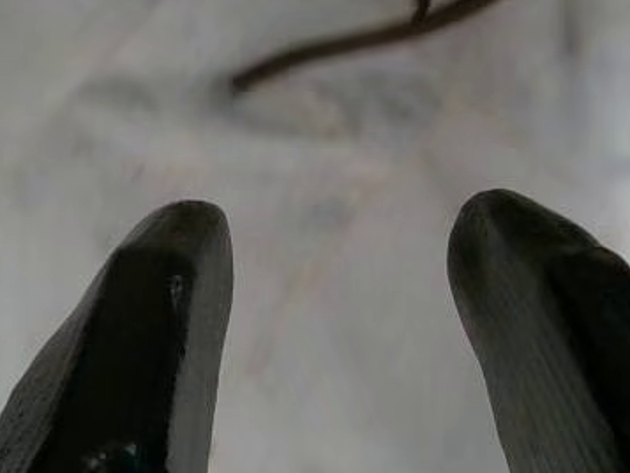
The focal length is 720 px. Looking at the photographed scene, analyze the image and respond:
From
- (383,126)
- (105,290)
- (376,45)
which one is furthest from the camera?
(383,126)

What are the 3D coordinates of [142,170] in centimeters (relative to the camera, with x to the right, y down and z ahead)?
(-18.9, -7.2, 76.9)

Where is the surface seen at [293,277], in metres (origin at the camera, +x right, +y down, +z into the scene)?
(-0.023, 0.041, 0.730)

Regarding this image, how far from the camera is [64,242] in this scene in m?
0.751

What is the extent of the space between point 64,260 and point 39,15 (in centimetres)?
29.5

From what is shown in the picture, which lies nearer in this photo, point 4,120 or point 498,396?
point 498,396

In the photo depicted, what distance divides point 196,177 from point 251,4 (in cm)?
21.6

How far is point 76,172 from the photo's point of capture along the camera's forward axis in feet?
2.529

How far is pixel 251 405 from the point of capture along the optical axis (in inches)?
27.53

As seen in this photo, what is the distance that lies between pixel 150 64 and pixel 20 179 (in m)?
0.192

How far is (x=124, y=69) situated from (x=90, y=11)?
8.5cm

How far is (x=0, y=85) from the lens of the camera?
79.1 cm

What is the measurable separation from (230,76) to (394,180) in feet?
0.713

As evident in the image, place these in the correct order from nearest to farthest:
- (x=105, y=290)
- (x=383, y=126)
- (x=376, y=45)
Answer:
(x=105, y=290) → (x=376, y=45) → (x=383, y=126)

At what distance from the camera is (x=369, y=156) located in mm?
768

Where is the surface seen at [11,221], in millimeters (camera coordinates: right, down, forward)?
(-328, -16, 761)

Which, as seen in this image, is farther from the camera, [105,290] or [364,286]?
[364,286]

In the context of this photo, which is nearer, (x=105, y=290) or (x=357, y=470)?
(x=105, y=290)

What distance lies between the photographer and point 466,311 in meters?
0.101

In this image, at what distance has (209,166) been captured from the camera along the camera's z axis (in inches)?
30.20

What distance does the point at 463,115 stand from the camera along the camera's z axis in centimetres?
78.7

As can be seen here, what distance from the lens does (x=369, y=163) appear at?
2.515 ft

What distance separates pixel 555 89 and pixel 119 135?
1.616 ft
